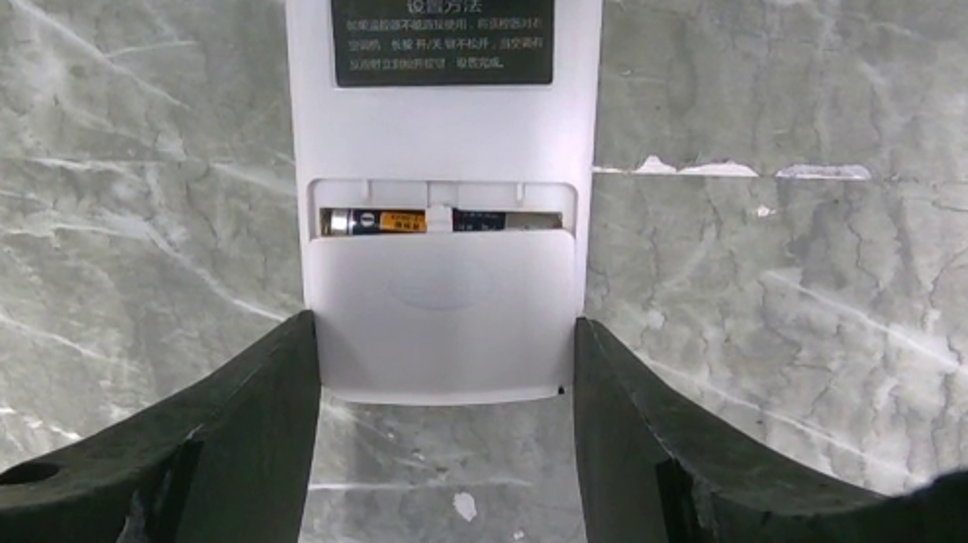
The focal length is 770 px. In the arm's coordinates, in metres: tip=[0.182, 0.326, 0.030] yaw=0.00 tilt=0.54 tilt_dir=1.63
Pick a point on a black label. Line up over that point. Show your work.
Black label: pixel (402, 32)
Where the gripper would land: (446, 338)
Gap right in the image ≈ -0.007 m
Gap up in the image ≈ 0.057 m
Image right, in the arm's axes = (cos(yaw), sin(yaw)) = (cos(0.00), sin(0.00)) = (1.000, 0.000)
Image up, in the arm's axes = (-sin(yaw), cos(yaw)) = (0.000, 1.000)
Move = gap right × image right + gap up × image up = -0.007 × (1.000, 0.000) + 0.057 × (0.000, 1.000) = (-0.007, 0.057) m
Goal = tip + move = (0.182, 0.326) + (-0.007, 0.057) = (0.175, 0.383) m
Distance to move = √((-0.007)² + 0.057²) = 0.057 m
Lined up already (within 0.02 m)? 0.057 ≥ 0.02, so no
